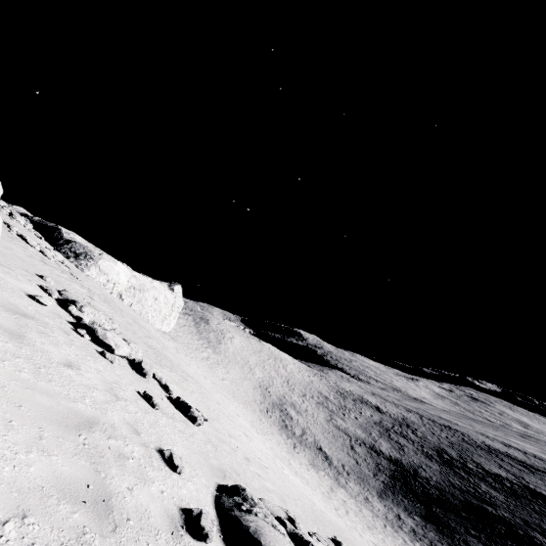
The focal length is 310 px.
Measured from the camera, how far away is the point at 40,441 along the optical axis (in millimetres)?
3448

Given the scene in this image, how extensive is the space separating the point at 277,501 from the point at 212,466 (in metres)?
3.53

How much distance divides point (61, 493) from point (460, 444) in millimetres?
86897

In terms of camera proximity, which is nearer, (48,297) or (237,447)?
(48,297)

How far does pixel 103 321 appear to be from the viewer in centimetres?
1218

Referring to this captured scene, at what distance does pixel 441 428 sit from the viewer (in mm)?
79829

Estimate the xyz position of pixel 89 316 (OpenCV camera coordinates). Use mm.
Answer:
(-6955, 1686, 11446)

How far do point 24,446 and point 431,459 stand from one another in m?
68.5

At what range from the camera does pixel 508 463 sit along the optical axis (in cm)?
6457

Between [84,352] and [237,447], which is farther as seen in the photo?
[237,447]

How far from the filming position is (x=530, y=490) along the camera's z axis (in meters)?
52.1

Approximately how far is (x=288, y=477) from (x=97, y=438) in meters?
16.2

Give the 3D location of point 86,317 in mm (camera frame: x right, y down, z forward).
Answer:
(-6795, 1657, 11001)

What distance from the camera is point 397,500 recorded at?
3986 centimetres

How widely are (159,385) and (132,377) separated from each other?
7.11ft

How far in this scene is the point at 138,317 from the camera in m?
38.3

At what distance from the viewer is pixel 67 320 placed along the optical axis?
9599 millimetres

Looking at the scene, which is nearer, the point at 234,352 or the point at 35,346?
the point at 35,346

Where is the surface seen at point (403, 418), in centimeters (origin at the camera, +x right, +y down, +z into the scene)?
(3264, 3688, 7857)

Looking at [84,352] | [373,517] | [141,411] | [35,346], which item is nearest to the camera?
[35,346]

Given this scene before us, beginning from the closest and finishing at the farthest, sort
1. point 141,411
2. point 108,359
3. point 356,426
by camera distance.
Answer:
point 141,411 → point 108,359 → point 356,426

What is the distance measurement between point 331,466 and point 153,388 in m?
41.3

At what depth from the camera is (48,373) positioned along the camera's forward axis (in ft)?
17.3
